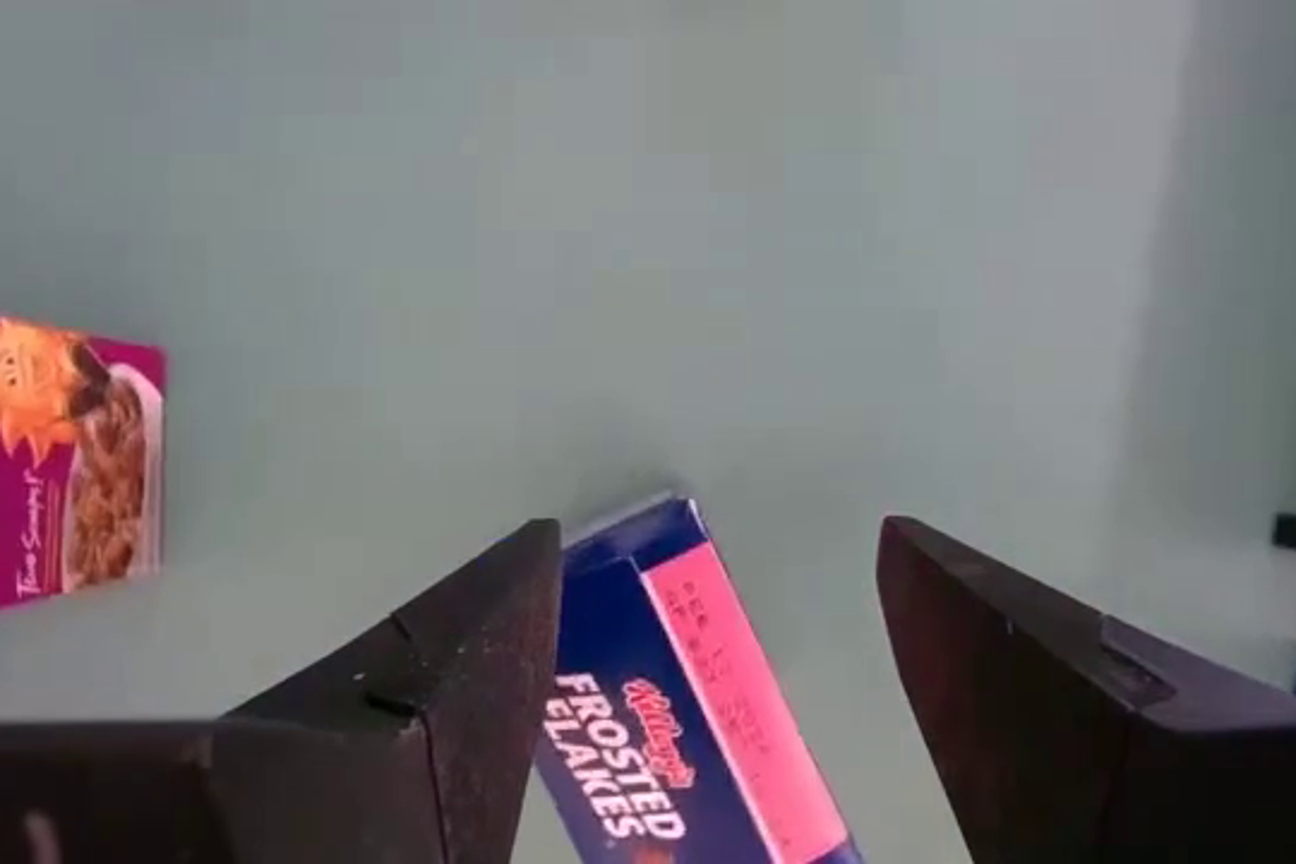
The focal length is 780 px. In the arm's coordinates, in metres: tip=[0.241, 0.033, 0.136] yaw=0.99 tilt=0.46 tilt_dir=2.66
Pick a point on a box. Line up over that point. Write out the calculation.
Box: at (32, 399)
Spot straight below the gripper: (743, 559)
Offset right in the picture ≈ -0.179 m
Offset up in the picture ≈ 0.037 m
Picture right, in the arm's axes = (cos(yaw), sin(yaw)) = (cos(0.99), sin(0.99)) = (0.549, 0.836)
Picture up, in the arm's axes = (-sin(yaw), cos(yaw)) = (-0.836, 0.549)
Move = offset right * picture right + offset up * picture up = -0.179 * (0.549, 0.836) + 0.037 * (-0.836, 0.549) = (-0.129, -0.129) m
Goal = tip + move = (0.241, 0.033) + (-0.129, -0.129) = (0.112, -0.096) m
Length of the move = sqrt((-0.129)^2 + (-0.129)^2) = 0.182 m
Lined up before the move (within 0.02 m)? 0.182 >= 0.02, so no
